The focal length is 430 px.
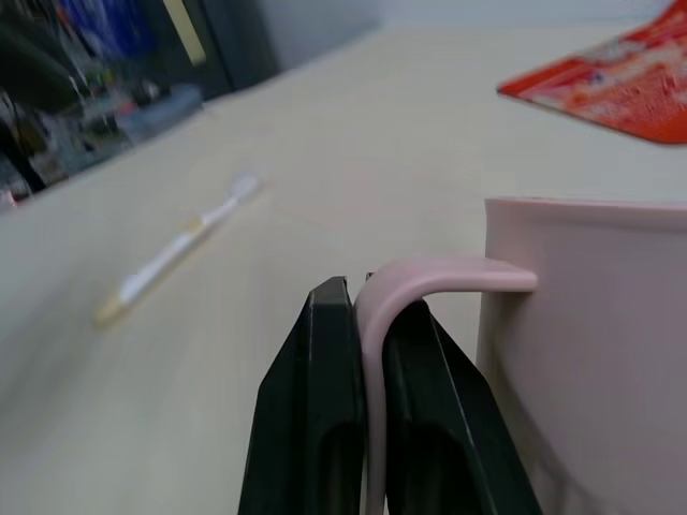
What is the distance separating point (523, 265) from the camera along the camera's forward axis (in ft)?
0.240

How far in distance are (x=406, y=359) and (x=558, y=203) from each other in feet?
0.120

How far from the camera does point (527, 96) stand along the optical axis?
0.427m

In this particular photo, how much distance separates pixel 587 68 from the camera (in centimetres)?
44.0

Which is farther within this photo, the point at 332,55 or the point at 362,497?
the point at 332,55

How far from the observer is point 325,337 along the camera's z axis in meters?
0.066

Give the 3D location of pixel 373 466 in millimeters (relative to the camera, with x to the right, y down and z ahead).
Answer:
(6, 32, 64)

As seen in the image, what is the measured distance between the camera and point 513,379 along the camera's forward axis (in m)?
0.077

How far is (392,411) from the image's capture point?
6.1 centimetres

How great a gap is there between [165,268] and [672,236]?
0.349 metres

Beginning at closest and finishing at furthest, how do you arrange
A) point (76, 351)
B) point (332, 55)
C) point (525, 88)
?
point (76, 351)
point (525, 88)
point (332, 55)

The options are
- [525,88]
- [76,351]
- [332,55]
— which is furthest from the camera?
[332,55]

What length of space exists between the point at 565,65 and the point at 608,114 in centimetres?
13.5

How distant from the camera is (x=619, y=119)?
1.129ft

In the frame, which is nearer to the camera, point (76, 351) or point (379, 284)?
point (379, 284)

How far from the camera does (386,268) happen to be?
78 mm

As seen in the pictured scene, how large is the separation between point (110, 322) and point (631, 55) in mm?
555

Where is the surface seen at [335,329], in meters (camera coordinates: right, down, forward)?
(0.000, 0.012, 0.067)

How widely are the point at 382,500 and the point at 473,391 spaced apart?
23 millimetres

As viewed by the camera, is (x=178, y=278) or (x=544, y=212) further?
(x=178, y=278)

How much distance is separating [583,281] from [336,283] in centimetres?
4.4

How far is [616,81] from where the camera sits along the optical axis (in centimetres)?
39.7

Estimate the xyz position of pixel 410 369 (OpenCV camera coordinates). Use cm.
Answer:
(1.1, 1.7, 6.2)
